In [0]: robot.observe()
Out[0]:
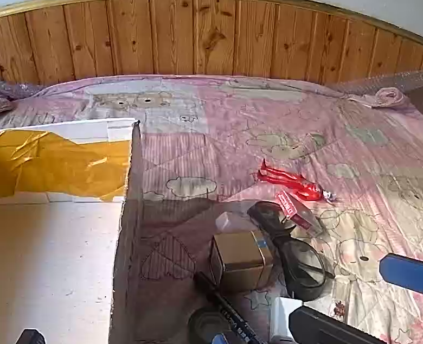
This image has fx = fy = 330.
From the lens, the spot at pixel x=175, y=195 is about 17 inches away.
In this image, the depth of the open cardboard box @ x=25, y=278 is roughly 12 inches.
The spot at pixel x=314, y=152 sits 23 inches from the camera.
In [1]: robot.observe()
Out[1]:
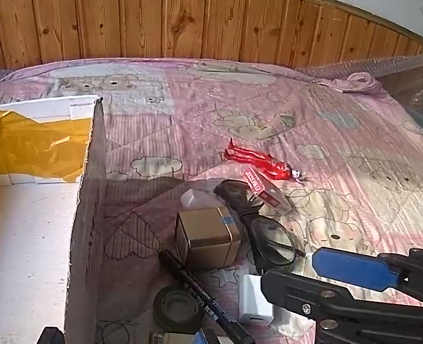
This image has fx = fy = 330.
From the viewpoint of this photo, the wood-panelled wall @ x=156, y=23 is 27 inches away.
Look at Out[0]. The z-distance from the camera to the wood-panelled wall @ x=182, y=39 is 28 inches.
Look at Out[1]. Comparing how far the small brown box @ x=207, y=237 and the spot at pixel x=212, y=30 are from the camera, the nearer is the small brown box @ x=207, y=237.
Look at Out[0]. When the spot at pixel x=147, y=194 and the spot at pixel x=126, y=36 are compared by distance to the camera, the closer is the spot at pixel x=147, y=194.
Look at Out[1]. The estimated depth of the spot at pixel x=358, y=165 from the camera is 22 inches.
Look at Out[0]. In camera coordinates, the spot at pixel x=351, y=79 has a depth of 32 inches.
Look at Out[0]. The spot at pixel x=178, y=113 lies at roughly 25 inches from the camera.
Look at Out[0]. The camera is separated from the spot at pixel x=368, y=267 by 15 inches.
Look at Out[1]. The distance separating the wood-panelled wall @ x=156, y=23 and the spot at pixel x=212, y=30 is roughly 5 inches.
